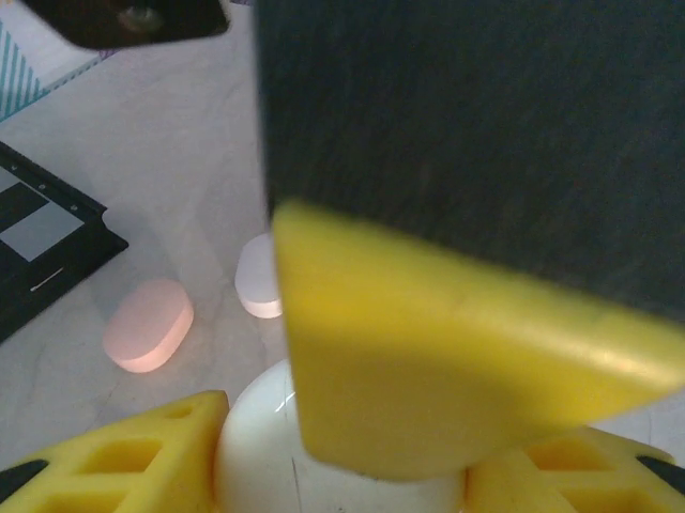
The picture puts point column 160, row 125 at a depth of 428 millimeters.
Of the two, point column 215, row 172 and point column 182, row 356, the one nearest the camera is point column 182, row 356.
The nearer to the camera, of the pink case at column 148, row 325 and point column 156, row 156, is the pink case at column 148, row 325.
